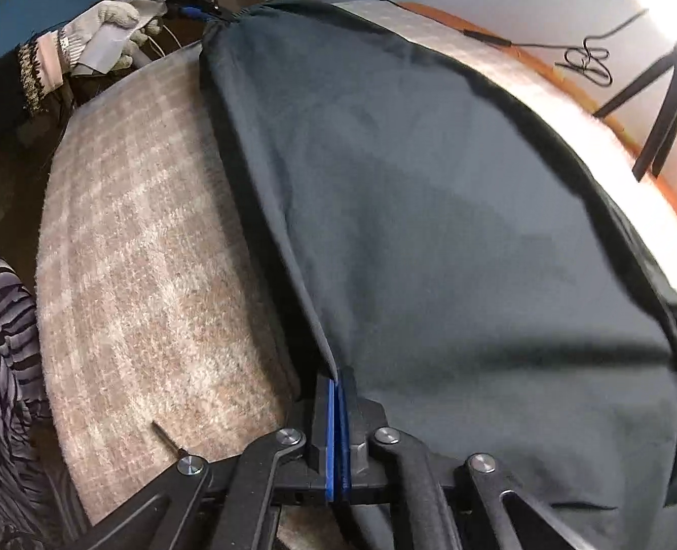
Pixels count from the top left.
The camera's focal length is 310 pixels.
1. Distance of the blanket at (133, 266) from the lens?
15.1 cm
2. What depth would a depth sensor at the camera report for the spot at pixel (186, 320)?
13.8 cm
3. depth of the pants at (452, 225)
15.1 cm
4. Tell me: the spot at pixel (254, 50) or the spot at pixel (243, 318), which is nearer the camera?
the spot at pixel (243, 318)
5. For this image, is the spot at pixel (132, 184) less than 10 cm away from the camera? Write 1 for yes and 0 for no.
0
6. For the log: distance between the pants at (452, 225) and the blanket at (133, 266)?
17.3 cm
